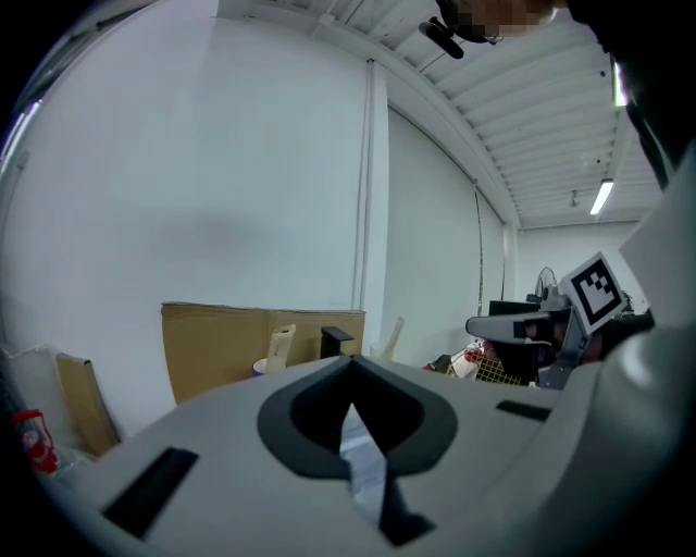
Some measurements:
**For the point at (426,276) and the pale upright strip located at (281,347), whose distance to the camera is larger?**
The point at (426,276)

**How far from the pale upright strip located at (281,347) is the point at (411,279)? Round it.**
84 cm

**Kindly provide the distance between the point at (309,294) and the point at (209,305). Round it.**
28 cm

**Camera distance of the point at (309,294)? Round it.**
50 cm

